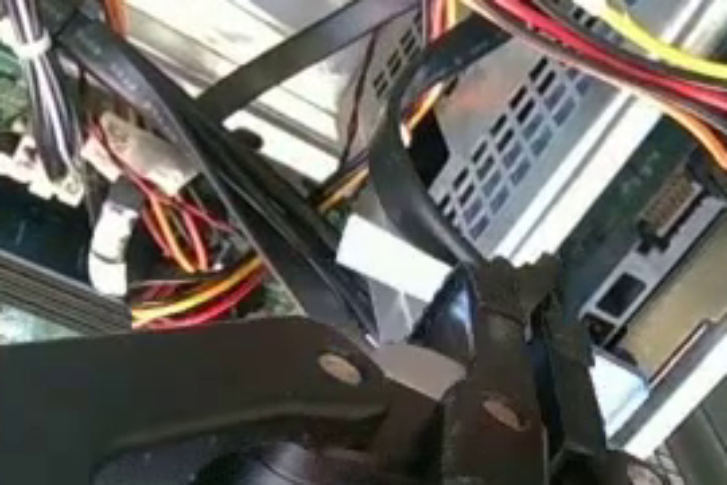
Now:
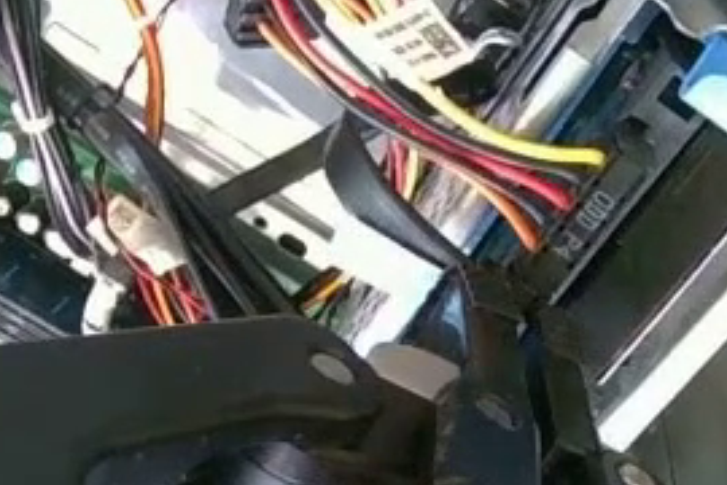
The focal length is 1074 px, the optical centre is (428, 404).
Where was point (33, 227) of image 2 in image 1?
out of view
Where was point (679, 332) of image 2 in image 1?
out of view
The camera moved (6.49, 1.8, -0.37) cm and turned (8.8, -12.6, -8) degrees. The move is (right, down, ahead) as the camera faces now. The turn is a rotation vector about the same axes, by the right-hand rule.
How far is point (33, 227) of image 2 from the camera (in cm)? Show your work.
Match in image 1: out of view, so can't triangulate
Depth by eye ≈ 30.0 cm
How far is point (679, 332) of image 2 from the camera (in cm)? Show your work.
Match in image 1: out of view, so can't triangulate
Depth by eye ≈ 15.9 cm
